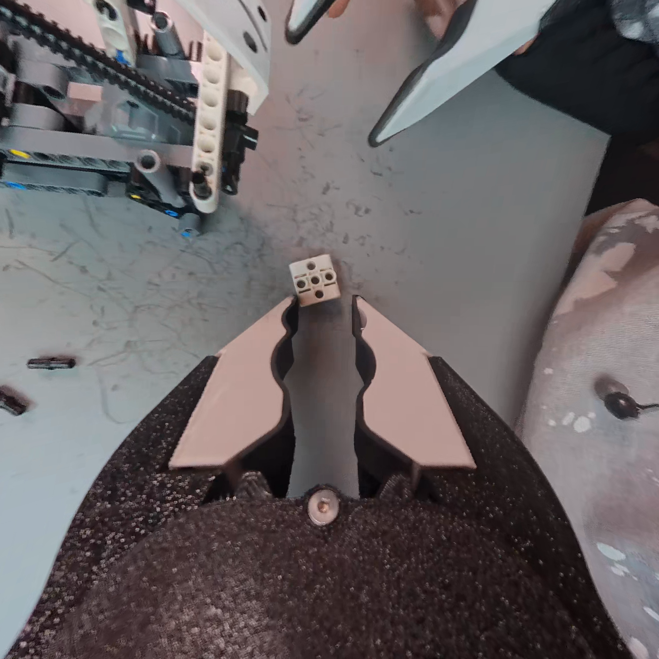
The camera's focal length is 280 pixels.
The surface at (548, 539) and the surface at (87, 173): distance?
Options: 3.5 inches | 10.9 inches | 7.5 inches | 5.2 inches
7.5 inches
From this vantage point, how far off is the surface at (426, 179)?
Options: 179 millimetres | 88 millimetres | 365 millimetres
179 millimetres
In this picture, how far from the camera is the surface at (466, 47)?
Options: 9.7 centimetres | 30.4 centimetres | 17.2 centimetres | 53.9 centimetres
9.7 centimetres
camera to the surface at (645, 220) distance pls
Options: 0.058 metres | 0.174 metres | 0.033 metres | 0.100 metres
0.174 metres
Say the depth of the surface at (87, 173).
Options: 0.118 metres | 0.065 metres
0.118 metres
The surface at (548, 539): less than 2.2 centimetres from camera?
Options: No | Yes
No
